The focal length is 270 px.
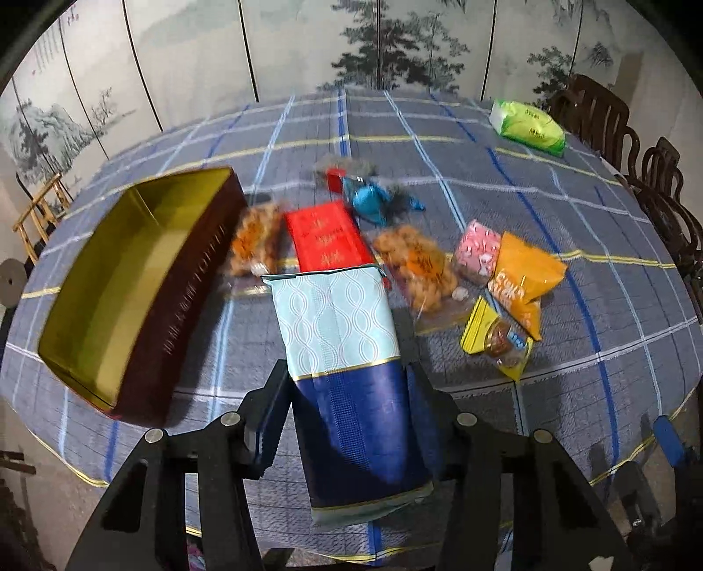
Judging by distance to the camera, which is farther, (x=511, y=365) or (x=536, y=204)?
(x=536, y=204)

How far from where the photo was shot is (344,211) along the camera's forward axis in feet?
0.744

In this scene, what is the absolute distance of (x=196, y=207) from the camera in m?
0.266

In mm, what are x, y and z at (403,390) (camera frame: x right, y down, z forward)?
(22, 39, 108)

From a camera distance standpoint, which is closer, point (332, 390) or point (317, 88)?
point (332, 390)

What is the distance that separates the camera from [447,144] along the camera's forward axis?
32.4 centimetres

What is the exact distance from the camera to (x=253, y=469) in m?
0.062

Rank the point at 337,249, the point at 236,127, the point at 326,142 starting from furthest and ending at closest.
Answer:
the point at 236,127 > the point at 326,142 > the point at 337,249

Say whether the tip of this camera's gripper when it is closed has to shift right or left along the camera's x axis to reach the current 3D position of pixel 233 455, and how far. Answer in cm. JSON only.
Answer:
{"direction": "left", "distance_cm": 3.3}

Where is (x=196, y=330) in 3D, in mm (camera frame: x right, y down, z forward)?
(-121, 25, 187)

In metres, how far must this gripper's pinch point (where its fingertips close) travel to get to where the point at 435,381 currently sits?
0.066

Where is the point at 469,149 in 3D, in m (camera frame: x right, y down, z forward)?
(0.170, -0.213, 0.318)

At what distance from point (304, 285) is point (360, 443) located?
0.244 ft

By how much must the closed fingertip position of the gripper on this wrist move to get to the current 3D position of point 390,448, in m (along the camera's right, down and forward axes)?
(0.017, 0.026, -0.033)

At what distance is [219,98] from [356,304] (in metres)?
1.214

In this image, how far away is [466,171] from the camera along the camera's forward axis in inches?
11.21

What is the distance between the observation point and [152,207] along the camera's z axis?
26.7 cm

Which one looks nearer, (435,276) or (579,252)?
(435,276)

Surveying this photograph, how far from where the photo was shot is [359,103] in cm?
41.9

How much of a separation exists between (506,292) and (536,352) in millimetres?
53

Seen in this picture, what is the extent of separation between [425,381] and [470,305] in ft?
0.331

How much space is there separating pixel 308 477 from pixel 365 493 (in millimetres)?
25

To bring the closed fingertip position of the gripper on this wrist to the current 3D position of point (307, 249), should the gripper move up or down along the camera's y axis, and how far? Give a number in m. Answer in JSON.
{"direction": "up", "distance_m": 0.073}

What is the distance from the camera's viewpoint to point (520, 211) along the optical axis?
0.810 ft

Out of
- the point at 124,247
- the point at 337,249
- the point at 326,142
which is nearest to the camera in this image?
the point at 337,249

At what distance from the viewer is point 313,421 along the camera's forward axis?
0.336 ft

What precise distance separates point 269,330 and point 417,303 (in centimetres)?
10.5
